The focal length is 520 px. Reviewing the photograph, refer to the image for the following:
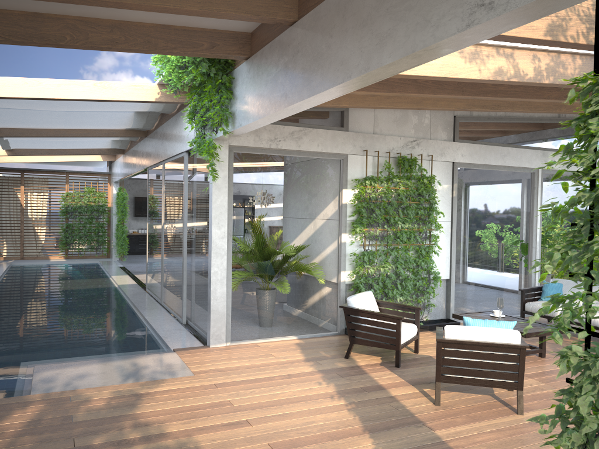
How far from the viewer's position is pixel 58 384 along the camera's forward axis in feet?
17.3

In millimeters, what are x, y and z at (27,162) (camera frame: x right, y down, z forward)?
(-8680, -1986, 16536)

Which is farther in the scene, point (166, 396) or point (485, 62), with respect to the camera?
point (485, 62)

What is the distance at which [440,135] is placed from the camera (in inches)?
328

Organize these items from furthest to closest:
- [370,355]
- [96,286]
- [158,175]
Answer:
[96,286]
[158,175]
[370,355]

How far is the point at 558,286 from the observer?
8.49 m

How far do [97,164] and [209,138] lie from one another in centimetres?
1336

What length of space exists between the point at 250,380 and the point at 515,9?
172 inches

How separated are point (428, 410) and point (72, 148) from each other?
12.8 m

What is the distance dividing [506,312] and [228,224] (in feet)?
17.4

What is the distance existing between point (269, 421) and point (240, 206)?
127 inches

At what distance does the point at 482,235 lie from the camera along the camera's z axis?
880 centimetres

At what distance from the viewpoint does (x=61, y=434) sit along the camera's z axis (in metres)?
4.09

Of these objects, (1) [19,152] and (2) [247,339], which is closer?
(2) [247,339]

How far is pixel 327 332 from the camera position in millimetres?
7568

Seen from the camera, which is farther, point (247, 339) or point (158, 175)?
point (158, 175)

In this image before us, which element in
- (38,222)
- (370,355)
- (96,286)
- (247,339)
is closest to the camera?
(370,355)

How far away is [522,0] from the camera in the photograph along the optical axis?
7.43ft

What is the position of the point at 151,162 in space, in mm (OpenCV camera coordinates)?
(-3108, -1298, 10914)

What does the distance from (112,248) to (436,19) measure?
57.0 feet

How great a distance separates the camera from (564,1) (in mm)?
2208

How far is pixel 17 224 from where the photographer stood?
18.2 m

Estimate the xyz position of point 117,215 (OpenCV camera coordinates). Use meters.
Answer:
(-5.99, -0.30, 17.04)
